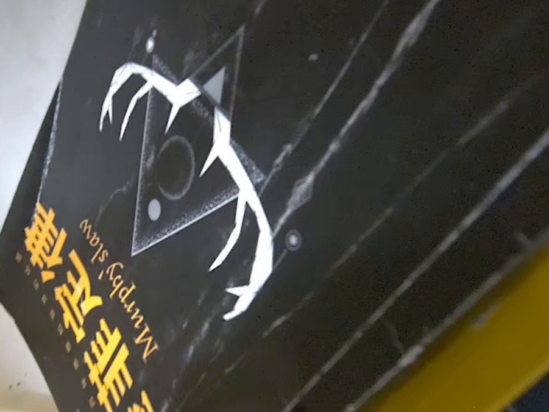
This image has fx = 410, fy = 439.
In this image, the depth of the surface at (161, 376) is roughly 11 cm.
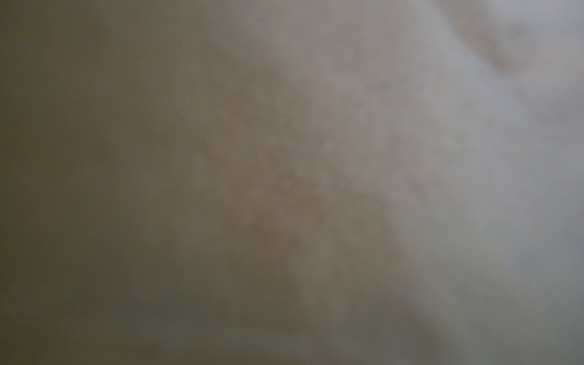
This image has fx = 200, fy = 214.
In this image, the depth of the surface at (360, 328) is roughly 4 cm.
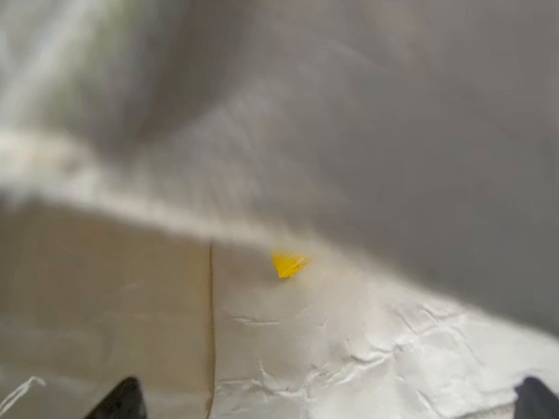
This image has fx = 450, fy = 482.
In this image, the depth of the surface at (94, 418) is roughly 10 cm.
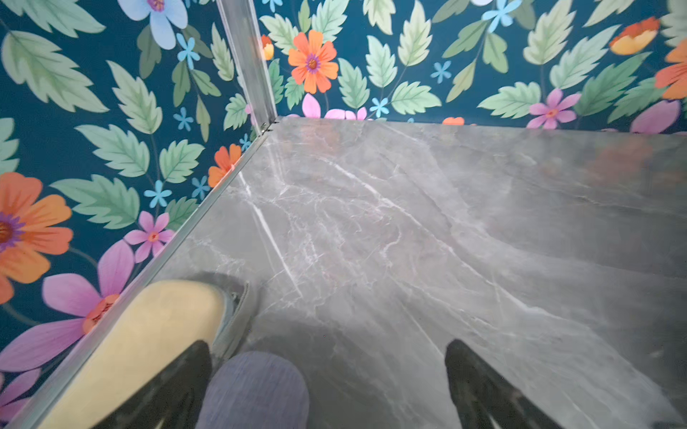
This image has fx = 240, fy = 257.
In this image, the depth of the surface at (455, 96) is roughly 38 cm.
